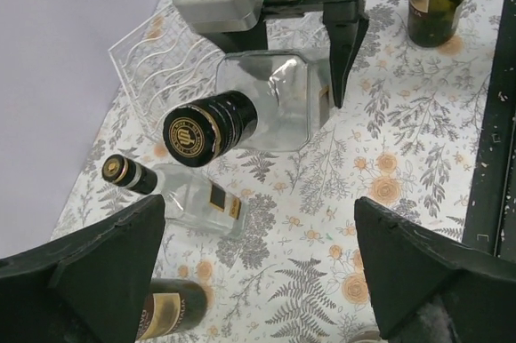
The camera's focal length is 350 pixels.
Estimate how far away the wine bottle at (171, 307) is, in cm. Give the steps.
Actual size ≈ 6.9 cm
Edge pixels: (171, 333), (173, 279)
Size in pixels = √((173 - 171)² + (333 - 279)²) = 54 px
Distance from the camera = focal length × actual size / size in pixels = 350 × 6.9 / 54 = 44.7 cm
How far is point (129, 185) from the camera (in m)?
0.338
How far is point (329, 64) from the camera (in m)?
0.267
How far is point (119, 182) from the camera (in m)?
0.329
